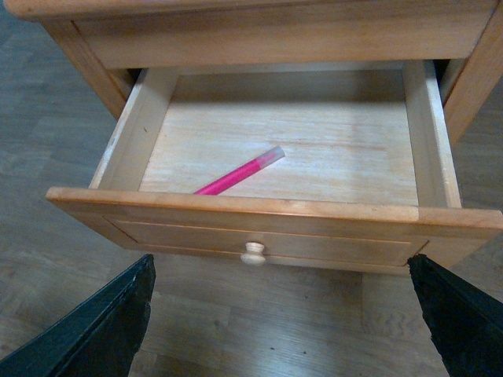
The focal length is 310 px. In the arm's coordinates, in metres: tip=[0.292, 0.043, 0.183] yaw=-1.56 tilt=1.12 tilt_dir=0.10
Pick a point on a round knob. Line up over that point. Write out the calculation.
Round knob: at (254, 258)
Where the gripper would land: (307, 372)
Offset right in the image: about -0.036 m
Offset up in the image: about 0.070 m
Image right, in the arm's axes = (cos(yaw), sin(yaw)) = (cos(-1.56), sin(-1.56)) = (0.011, -1.000)
Image up, in the arm's axes = (-sin(yaw), cos(yaw)) = (1.000, 0.011)
Move = offset right * image right + offset up * image up = -0.036 * (0.011, -1.000) + 0.070 * (1.000, 0.011) = (0.070, 0.037) m
Target = tip + move = (0.292, 0.043) + (0.070, 0.037) = (0.362, 0.080) m
Distance to move = sqrt(0.070^2 + 0.037^2) = 0.079 m
Lined up before moving (within 0.02 m)? 0.079 >= 0.02, so no
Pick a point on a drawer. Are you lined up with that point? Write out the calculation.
Drawer: at (360, 196)
Where the gripper would land: (307, 372)
Offset right in the image: about 0.077 m
Offset up in the image: about 0.152 m
Image right, in the arm's axes = (cos(yaw), sin(yaw)) = (cos(-1.56), sin(-1.56)) = (0.011, -1.000)
Image up, in the arm's axes = (-sin(yaw), cos(yaw)) = (1.000, 0.011)
Move = offset right * image right + offset up * image up = 0.077 * (0.011, -1.000) + 0.152 * (1.000, 0.011) = (0.153, -0.075) m
Target = tip + move = (0.292, 0.043) + (0.153, -0.075) = (0.445, -0.032) m
Distance to move = sqrt(0.153^2 + (-0.075)^2) = 0.170 m
Lined up (within 0.02 m)? 0.170 >= 0.02, so no
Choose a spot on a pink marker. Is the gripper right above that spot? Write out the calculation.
Pink marker: at (257, 164)
Where the gripper would land: (307, 372)
Offset right in the image: about -0.038 m
Offset up in the image: about 0.200 m
Image right, in the arm's axes = (cos(yaw), sin(yaw)) = (cos(-1.56), sin(-1.56)) = (0.011, -1.000)
Image up, in the arm's axes = (-sin(yaw), cos(yaw)) = (1.000, 0.011)
Move = offset right * image right + offset up * image up = -0.038 * (0.011, -1.000) + 0.200 * (1.000, 0.011) = (0.200, 0.040) m
Target = tip + move = (0.292, 0.043) + (0.200, 0.040) = (0.492, 0.083) m
Distance to move = sqrt(0.200^2 + 0.040^2) = 0.204 m
Lined up (within 0.02 m)? 0.204 >= 0.02, so no
